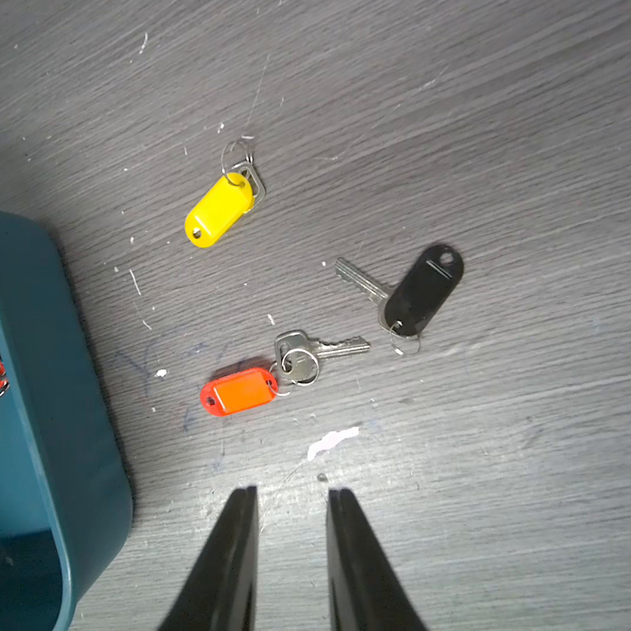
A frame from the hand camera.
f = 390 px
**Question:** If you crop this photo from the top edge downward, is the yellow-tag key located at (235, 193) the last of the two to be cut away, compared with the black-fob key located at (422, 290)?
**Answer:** No.

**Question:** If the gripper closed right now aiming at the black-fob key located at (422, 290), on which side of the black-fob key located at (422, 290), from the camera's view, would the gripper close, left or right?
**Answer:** Left.

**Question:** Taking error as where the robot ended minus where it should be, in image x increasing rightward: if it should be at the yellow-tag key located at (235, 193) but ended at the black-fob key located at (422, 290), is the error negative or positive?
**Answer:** Positive.

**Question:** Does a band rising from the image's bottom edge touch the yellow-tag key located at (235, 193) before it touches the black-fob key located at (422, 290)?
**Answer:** No.

